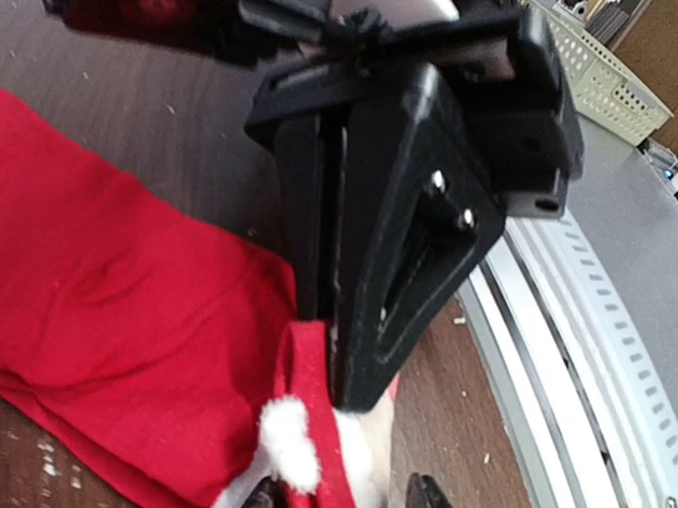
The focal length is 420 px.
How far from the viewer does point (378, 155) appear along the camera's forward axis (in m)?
0.09

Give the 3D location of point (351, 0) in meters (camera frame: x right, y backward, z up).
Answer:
(0.003, -0.097, 0.067)

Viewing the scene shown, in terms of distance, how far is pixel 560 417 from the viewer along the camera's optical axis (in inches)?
6.06

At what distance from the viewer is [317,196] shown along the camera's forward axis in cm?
10.9

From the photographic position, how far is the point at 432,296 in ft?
0.38

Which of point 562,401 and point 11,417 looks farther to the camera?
point 562,401

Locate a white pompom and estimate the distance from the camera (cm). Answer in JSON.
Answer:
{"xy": [285, 440], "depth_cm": 8.4}

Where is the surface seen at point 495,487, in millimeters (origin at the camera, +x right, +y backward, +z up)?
(56, -125, -82)

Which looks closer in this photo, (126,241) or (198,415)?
(198,415)

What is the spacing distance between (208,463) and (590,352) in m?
0.19

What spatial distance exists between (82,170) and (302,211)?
0.09 meters

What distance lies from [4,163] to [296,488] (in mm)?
153

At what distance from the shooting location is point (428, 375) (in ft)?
0.48

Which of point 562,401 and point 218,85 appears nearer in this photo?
point 562,401

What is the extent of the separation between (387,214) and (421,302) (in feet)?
0.11

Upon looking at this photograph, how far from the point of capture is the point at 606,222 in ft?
0.94

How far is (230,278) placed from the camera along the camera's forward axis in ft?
0.44

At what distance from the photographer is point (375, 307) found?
0.10 metres
